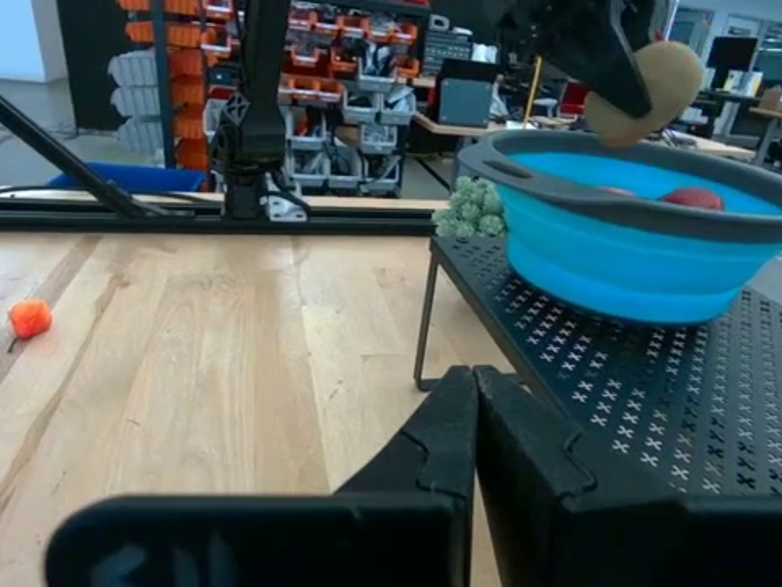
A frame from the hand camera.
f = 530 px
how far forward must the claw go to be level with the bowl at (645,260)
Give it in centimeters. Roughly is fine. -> Around 15 cm.
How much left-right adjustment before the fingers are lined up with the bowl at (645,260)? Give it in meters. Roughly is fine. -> Right: 0.10 m.
